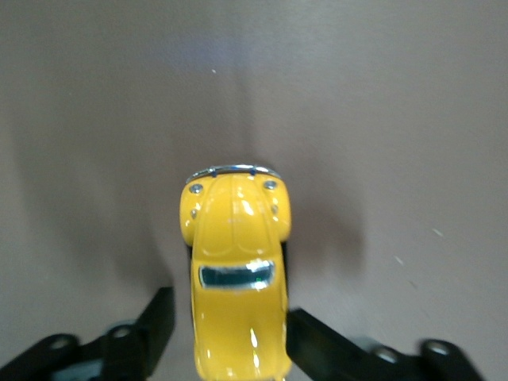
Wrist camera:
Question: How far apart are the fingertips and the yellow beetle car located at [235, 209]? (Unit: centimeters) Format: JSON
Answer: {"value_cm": 7.0}

